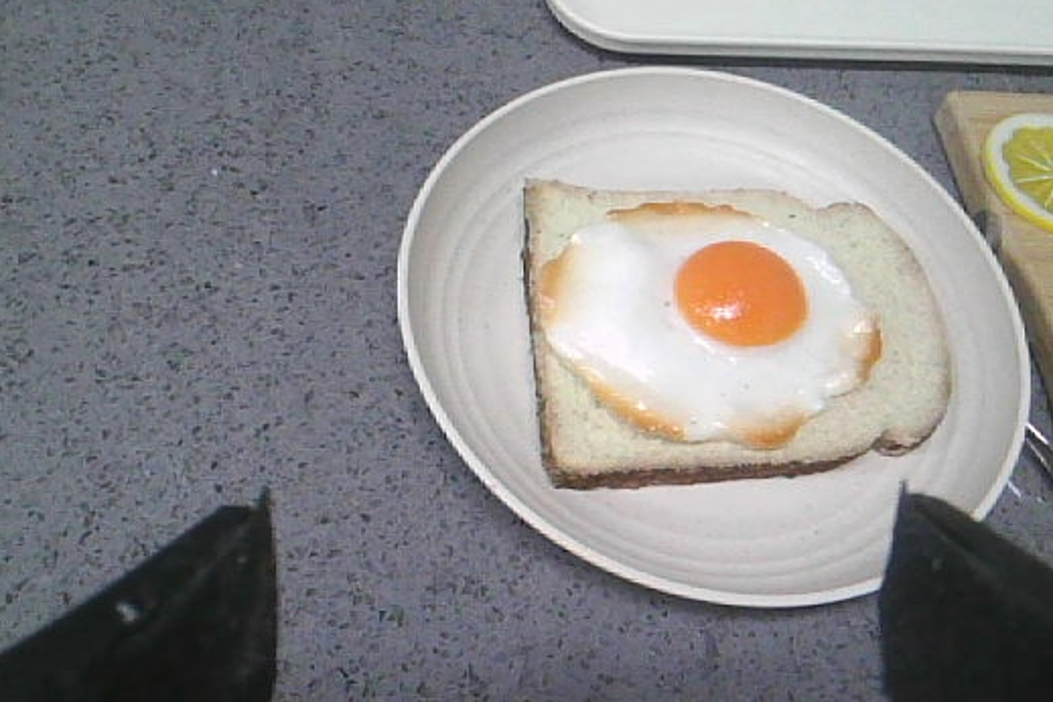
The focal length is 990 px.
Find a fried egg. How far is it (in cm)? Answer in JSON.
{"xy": [715, 315], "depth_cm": 30.4}
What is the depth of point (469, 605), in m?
0.270
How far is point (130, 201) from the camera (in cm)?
32.7
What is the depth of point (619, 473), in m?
0.283
